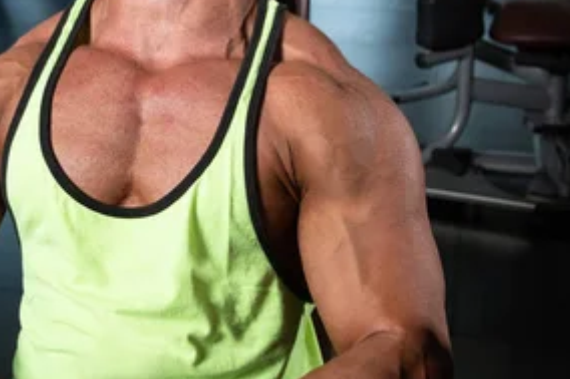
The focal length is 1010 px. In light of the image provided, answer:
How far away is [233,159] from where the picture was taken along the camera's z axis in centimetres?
89

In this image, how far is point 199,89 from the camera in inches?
37.4

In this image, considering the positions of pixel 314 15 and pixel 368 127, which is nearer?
pixel 368 127

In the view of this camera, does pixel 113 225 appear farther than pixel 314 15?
No

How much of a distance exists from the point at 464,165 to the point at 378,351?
5.36ft

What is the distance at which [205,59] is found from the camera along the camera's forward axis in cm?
98

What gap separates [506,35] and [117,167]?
1.41m

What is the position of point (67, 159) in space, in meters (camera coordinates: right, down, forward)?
(-0.20, -0.03, 0.93)

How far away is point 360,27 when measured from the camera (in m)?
3.56

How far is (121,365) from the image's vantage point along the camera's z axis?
0.91 m

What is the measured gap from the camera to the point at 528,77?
2.28 m

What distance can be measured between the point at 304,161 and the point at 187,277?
15 centimetres

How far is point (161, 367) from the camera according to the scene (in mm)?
902

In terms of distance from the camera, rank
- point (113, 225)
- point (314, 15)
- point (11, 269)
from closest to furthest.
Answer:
1. point (113, 225)
2. point (11, 269)
3. point (314, 15)

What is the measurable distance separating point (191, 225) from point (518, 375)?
1018mm

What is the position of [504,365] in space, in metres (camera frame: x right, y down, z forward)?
(0.38, 0.30, 1.75)

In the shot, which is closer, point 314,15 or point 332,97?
point 332,97

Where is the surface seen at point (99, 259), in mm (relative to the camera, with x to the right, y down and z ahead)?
(-167, 63, 908)

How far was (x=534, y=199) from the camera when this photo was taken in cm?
225

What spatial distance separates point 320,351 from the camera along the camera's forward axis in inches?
39.6

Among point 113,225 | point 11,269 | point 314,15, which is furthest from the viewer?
point 314,15

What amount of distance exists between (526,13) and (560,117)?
0.24 m

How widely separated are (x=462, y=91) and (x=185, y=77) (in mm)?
1420
